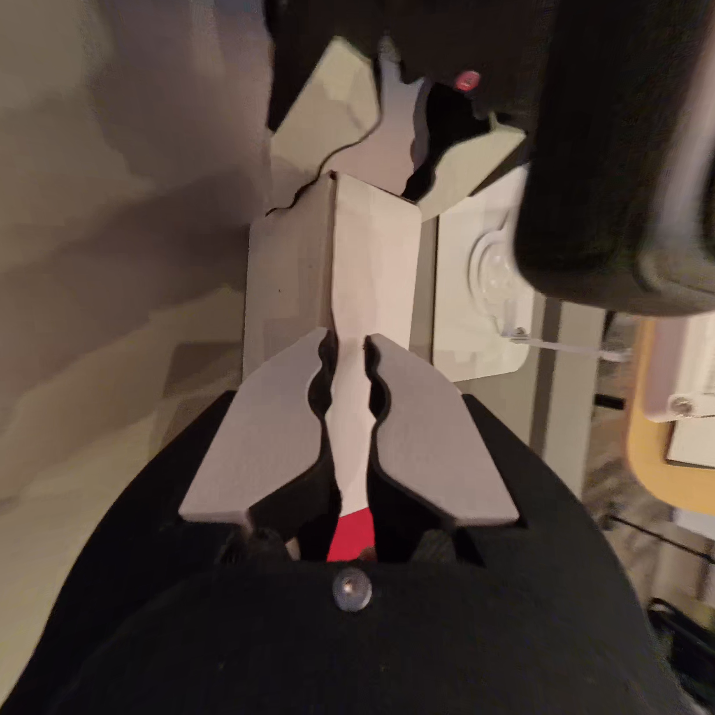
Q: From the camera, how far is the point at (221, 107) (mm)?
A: 203 mm, roughly.
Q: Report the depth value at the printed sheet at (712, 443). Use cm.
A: It's 21.5 cm away.
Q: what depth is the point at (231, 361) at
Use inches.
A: Looks like 8.8 in.
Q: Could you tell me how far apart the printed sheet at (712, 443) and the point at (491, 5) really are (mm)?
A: 272 mm
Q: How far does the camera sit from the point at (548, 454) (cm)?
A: It's 49.8 cm away.
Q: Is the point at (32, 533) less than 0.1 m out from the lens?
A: no
